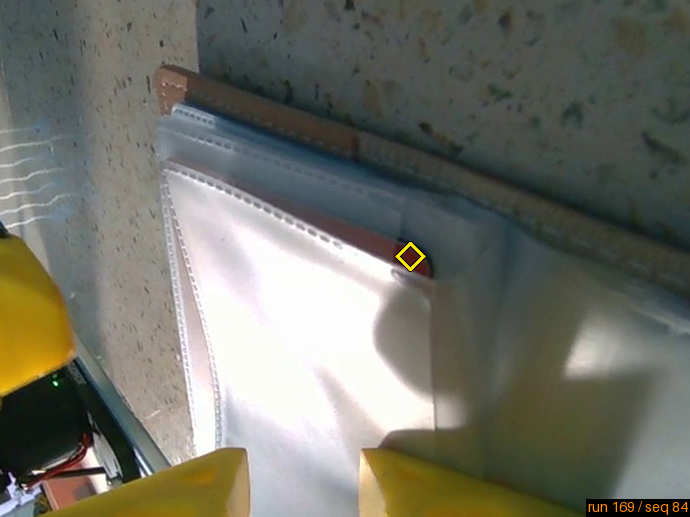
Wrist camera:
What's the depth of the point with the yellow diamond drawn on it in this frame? 67mm.
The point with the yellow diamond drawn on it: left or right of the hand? Right.
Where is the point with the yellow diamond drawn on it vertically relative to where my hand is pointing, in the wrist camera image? Up by 45mm.
